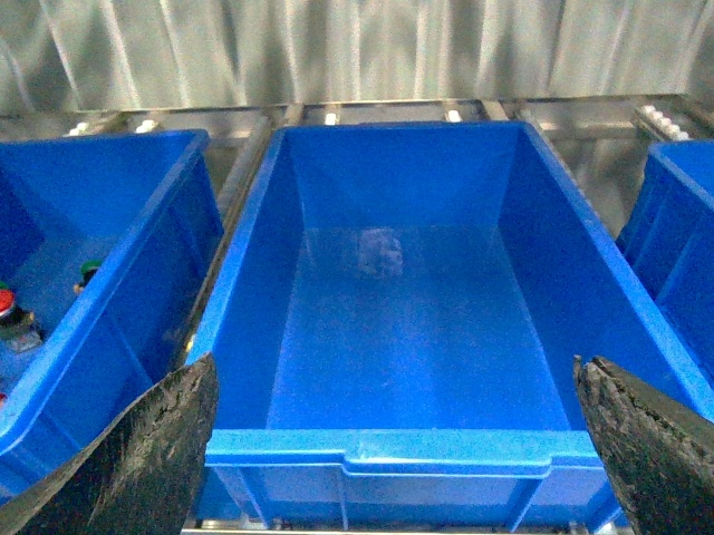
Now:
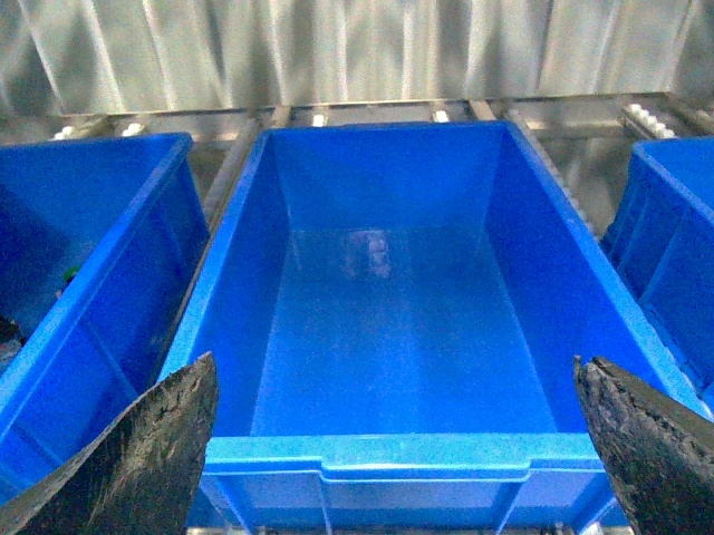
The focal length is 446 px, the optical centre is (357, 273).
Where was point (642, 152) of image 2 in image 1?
[658, 153]
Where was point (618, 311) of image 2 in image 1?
[636, 311]
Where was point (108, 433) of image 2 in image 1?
on the gripper
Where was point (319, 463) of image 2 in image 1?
[342, 456]
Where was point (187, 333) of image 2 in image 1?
[208, 328]
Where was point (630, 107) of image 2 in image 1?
[644, 109]
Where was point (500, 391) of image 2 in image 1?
[513, 390]
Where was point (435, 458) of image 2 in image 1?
[456, 453]
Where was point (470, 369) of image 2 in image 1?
[483, 368]
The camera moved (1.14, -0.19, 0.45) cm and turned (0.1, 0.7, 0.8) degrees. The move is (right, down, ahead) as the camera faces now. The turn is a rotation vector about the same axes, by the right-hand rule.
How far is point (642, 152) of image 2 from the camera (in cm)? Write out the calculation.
In image 1: (658, 153)
Lens distortion: small
Without the rotation = (658, 153) rotated by (-0.1, -0.7, -0.8) degrees = (648, 151)
Parallax in x = 648 - 642 = 6 px, too small to triangulate
Depth ≈ 55.1 cm
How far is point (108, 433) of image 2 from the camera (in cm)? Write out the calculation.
In image 1: it moves with the camera, so can't triangulate
Depth ≈ 7.3 cm
